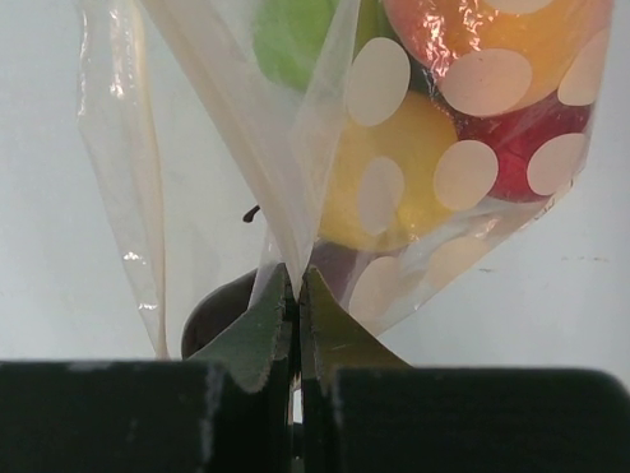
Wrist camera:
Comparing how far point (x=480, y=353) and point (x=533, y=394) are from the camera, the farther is point (x=480, y=353).
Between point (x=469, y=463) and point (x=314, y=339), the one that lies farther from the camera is point (x=314, y=339).
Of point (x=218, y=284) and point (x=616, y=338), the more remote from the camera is point (x=218, y=284).
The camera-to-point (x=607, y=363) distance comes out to 32.7 cm.
